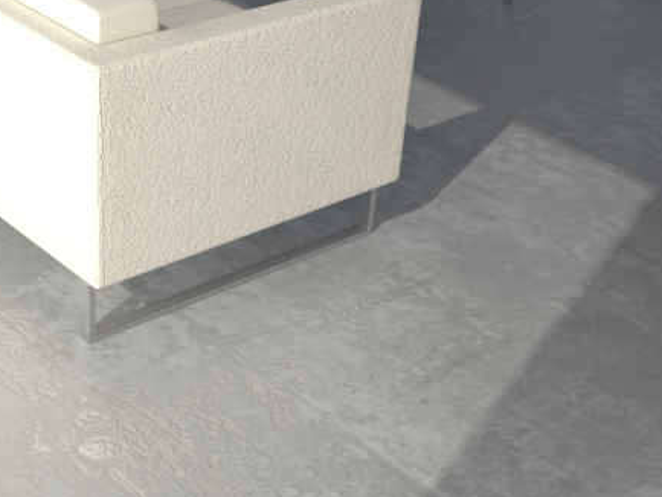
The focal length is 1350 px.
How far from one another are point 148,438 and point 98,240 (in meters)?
0.37

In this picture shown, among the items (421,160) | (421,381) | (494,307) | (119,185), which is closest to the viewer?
(119,185)

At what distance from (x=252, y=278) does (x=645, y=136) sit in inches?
52.5

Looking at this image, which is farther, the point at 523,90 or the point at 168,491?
the point at 523,90

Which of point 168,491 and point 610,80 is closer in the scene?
point 168,491

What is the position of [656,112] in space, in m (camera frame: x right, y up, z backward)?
(0.89, 0.37, -3.82)

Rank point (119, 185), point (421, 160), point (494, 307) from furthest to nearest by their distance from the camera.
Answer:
point (421, 160) → point (494, 307) → point (119, 185)

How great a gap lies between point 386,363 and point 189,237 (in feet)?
1.49

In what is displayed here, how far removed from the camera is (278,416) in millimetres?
2456

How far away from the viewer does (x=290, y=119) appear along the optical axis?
2655 mm

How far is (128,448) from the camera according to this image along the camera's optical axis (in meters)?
2.33

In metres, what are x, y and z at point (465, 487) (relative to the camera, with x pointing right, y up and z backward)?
(0.23, -0.41, -2.33)

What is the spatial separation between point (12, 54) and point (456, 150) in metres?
1.38

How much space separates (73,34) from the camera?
2.39m

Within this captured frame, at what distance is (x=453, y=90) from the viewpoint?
3831 millimetres

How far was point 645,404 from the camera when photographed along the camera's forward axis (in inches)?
102

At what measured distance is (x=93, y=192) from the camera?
2.39m

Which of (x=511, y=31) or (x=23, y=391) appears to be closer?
(x=23, y=391)

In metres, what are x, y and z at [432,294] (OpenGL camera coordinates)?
(0.21, -0.10, -2.87)

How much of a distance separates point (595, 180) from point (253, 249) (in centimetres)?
95

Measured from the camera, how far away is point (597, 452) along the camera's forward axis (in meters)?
2.45

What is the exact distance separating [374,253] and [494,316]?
1.08 ft

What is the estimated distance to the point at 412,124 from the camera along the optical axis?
362 centimetres
